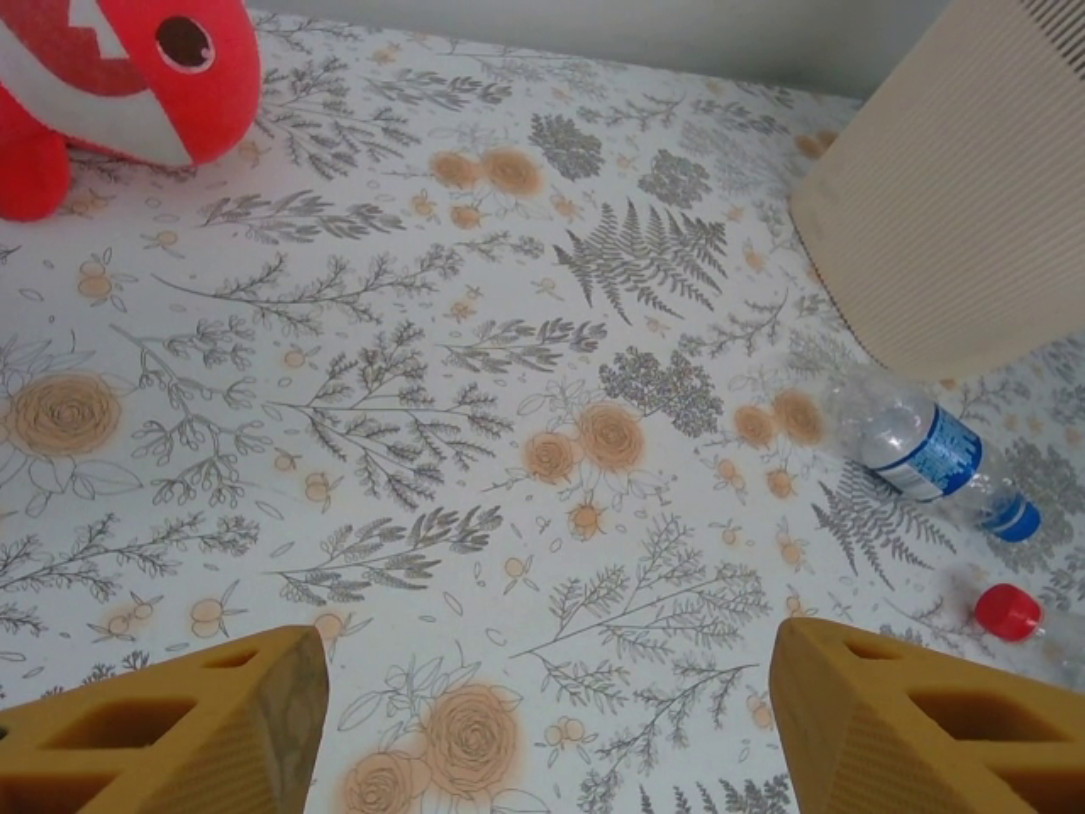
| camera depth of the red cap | 39.5 cm |
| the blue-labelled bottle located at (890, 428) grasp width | 5.7 cm |
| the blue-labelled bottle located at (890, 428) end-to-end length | 15.7 cm |
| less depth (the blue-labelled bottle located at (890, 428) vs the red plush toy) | the red plush toy |
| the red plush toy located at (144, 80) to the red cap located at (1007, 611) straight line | 53.5 cm |
